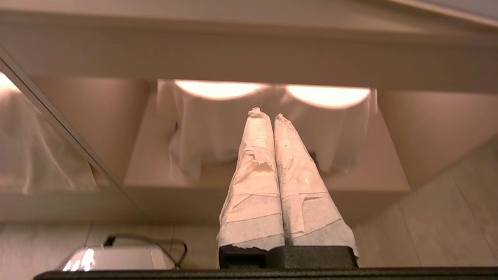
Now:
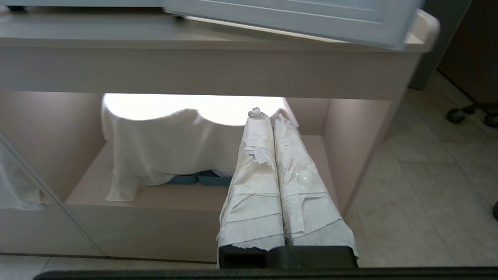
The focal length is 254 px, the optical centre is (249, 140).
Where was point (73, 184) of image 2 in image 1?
[127, 162]
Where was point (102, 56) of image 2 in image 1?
[242, 44]
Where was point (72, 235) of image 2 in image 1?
[122, 208]
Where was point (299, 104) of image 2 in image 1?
hidden
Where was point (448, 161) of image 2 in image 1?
hidden
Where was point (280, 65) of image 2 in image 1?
[460, 62]
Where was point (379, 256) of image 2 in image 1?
[409, 212]
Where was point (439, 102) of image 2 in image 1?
hidden
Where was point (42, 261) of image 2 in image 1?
[85, 228]
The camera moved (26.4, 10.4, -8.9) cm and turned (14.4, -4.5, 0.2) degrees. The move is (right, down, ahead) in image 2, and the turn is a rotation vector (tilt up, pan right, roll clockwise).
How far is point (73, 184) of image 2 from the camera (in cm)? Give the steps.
Match in image 1: (127, 162)
Lens distortion: small
With the camera's turn undone = (127, 162) rotated by (-14.4, 4.5, -0.2) degrees = (145, 228)
Parallax in x = 145 − 73 = 72 px
Pixels from centre = 145 − 249 = -104 px
Depth = (focal length × move right − pixels from centre × move ahead) / parallax = (254 × 26.4 − (-104) × (-8.9)) / 72 = (6705.6 − 925.6) / 72 = 5780 / 72 = 80.3 cm
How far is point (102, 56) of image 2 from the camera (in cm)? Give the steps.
Match in image 1: (242, 44)
Lens distortion: small
With the camera's turn undone = (242, 44) rotated by (-14.4, 4.5, -0.2) degrees = (262, 112)
Parallax in x = 262 − 102 = 160 px
Pixels from centre = 262 − 249 = 13 px
Depth = (focal length × move right − pixels from centre × move ahead) / parallax = (254 × 26.4 − 13 × (-8.9)) / 160 = (6705.6 − (-115.7)) / 160 = 6821.3 / 160 = 42.6 cm
